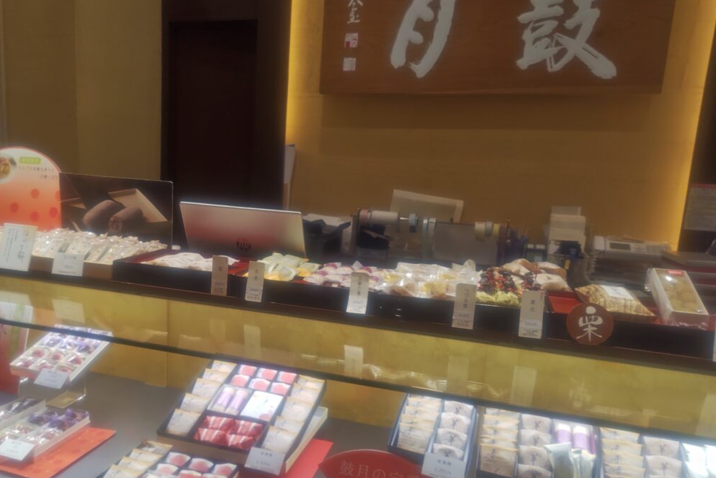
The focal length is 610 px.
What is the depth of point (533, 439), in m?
1.245
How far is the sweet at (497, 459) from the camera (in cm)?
121.7
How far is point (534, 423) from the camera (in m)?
1.293
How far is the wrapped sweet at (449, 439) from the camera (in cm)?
128.6
